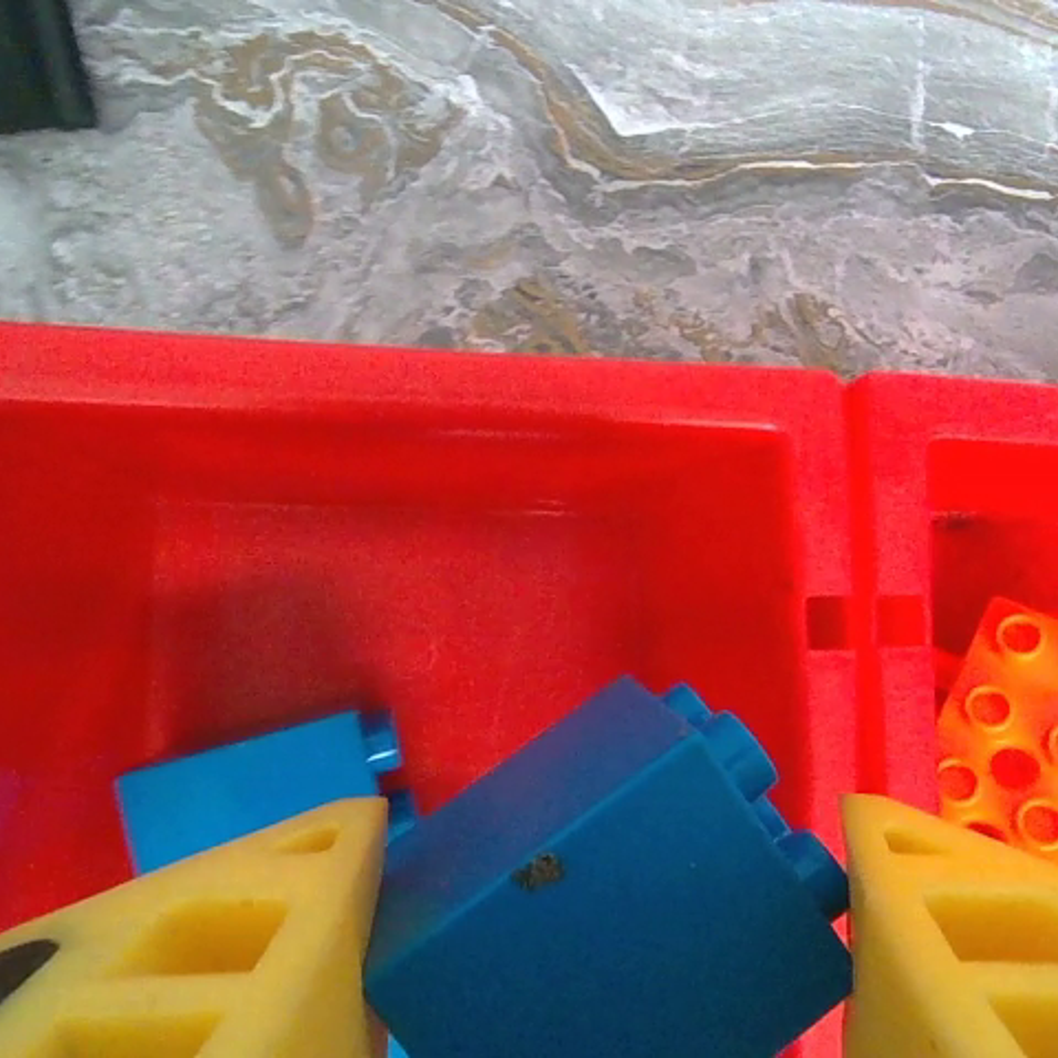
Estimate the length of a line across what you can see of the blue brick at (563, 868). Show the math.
Physical span ≈ 3.9 cm
Edge pixels: (386, 868), (836, 868)
Span in the image = 836 − 386 = 450 px
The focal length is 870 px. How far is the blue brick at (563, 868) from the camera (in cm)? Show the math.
Depth = focal length × physical span / span in the image = 870 × 3.9 / 450 = 7.5 cm
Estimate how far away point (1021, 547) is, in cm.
20.7
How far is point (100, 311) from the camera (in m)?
0.175
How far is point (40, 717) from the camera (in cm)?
12.1
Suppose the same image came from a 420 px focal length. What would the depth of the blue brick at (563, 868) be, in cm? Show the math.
Depth = focal length × physical span / span in the image = 420 × 3.9 / 450 = 3.6 cm
